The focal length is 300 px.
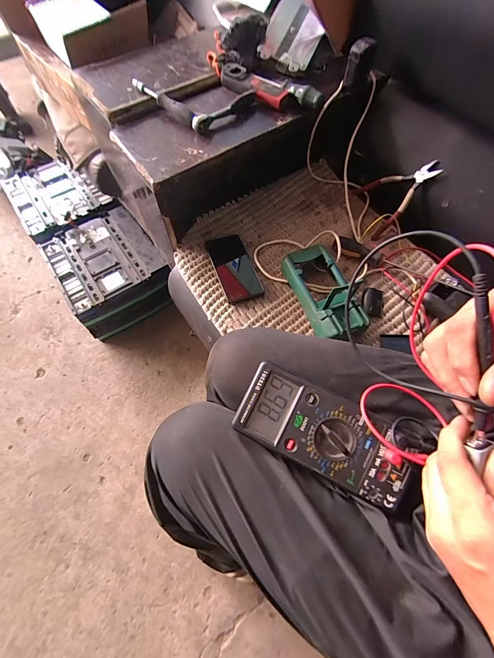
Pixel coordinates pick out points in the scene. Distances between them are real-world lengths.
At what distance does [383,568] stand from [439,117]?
792 millimetres

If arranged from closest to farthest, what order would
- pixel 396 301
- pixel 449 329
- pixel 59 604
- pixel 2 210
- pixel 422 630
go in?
pixel 449 329
pixel 422 630
pixel 396 301
pixel 59 604
pixel 2 210

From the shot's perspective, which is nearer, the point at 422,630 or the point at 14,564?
the point at 422,630

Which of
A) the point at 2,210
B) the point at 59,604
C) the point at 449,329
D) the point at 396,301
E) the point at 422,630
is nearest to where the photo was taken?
the point at 449,329

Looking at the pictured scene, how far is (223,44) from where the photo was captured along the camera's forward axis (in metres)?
0.653

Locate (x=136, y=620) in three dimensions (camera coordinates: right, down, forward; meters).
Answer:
(-0.246, 0.649, 0.667)

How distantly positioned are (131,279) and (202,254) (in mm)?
303

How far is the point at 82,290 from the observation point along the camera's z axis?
2.755 ft

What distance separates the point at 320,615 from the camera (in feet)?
0.884

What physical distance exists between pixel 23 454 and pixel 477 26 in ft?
4.457

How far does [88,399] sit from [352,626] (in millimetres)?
825

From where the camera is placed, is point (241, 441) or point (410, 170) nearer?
point (241, 441)

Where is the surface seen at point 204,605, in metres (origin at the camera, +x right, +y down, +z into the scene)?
(-0.097, 0.628, 0.679)

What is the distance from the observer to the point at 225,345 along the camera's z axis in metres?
0.408

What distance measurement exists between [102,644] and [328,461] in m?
0.755

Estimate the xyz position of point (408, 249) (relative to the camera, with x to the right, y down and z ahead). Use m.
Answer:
(0.364, -0.181, 0.676)

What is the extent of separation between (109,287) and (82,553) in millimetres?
663

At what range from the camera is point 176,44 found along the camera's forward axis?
0.690m

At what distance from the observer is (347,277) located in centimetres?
64.1

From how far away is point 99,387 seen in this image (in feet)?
2.907

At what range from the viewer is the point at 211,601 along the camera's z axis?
684 millimetres

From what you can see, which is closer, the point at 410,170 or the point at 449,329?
the point at 449,329

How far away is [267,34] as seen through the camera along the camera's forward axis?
65.9cm
